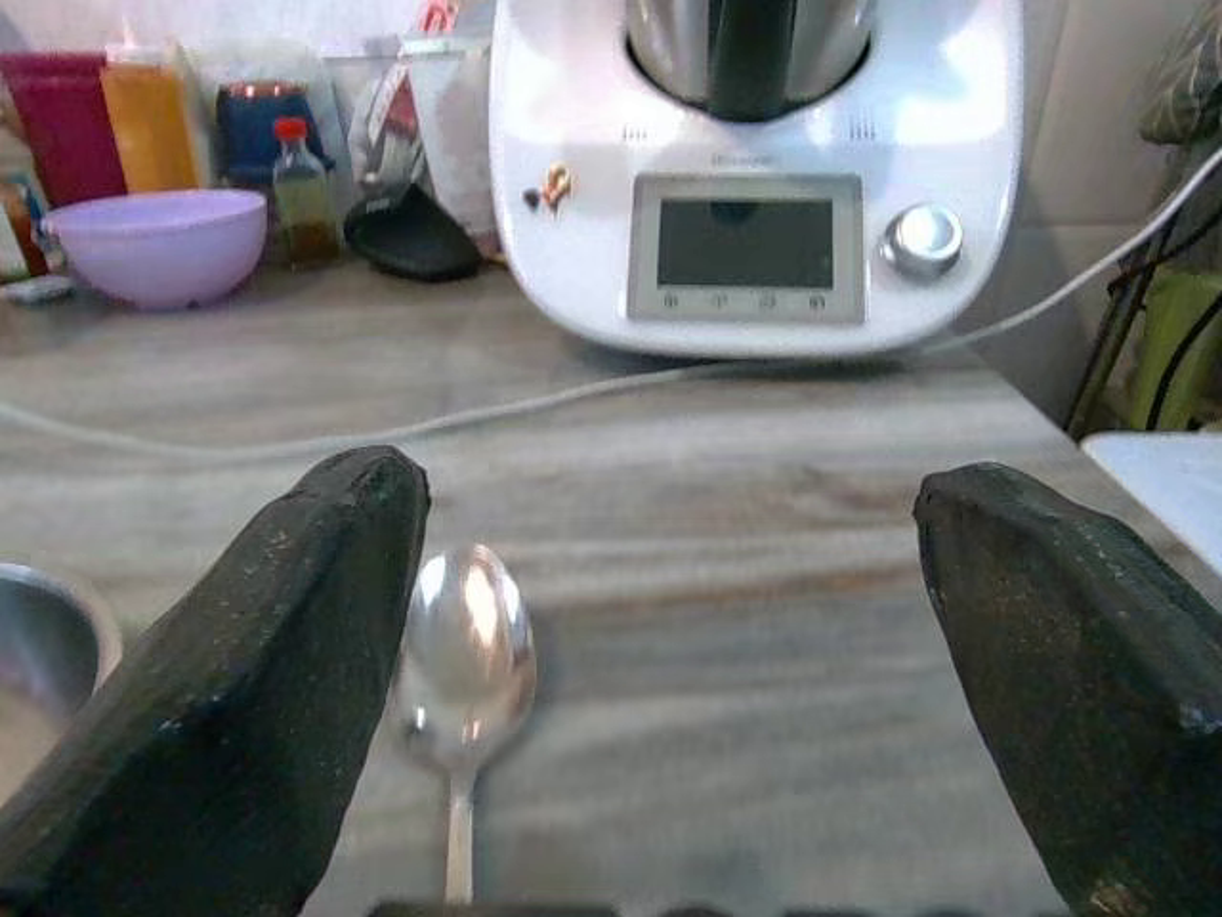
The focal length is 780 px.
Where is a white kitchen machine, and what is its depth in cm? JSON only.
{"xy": [755, 165], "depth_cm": 41.8}
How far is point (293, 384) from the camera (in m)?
0.42
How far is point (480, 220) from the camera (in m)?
0.63
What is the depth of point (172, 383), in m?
0.42
